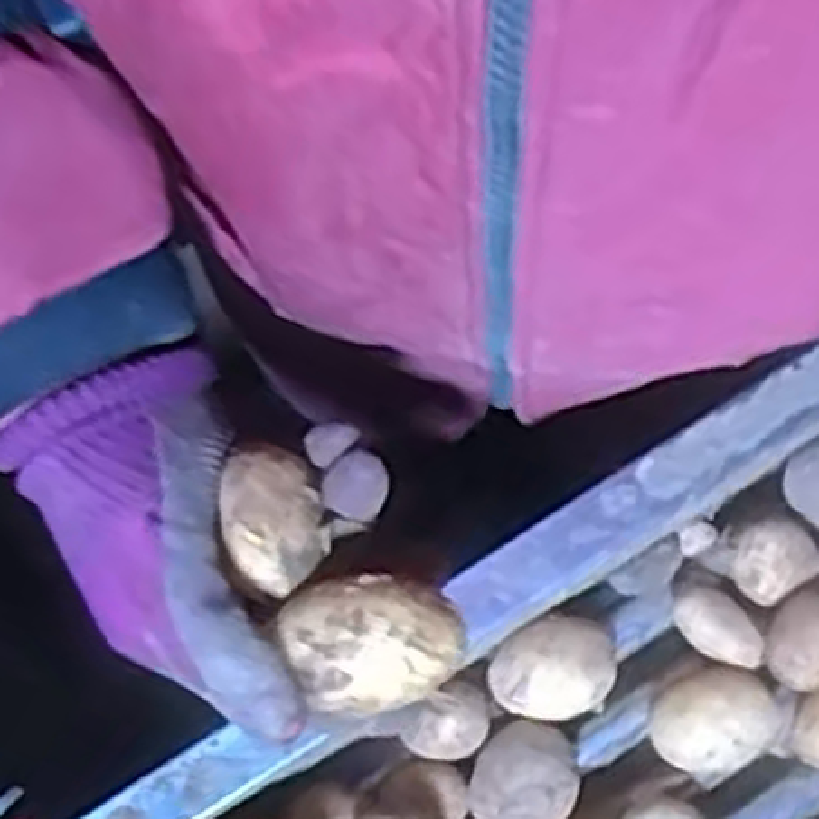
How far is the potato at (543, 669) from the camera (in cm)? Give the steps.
Endpoints: (485, 671), (617, 671)
Actual size ≈ 5.1 cm
Size in the image = 617 - 485 = 132 px
Focal length ≈ 1330 px
Distance = focal length * actual size / size in the image = 1330 * 5.1 / 132 = 51.4 cm
